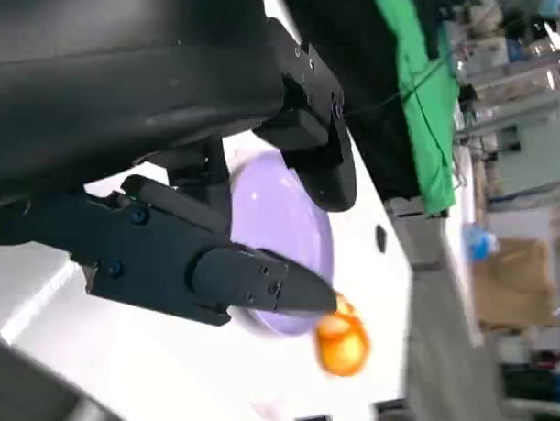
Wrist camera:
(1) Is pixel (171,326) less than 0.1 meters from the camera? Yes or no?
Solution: no
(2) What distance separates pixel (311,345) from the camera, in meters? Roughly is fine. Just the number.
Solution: 0.43
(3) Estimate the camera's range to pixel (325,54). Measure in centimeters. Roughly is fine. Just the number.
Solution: 74
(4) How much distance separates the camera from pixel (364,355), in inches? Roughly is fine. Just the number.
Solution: 17
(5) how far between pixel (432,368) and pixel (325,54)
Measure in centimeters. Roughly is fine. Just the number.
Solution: 283
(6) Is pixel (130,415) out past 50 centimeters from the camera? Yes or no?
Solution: no
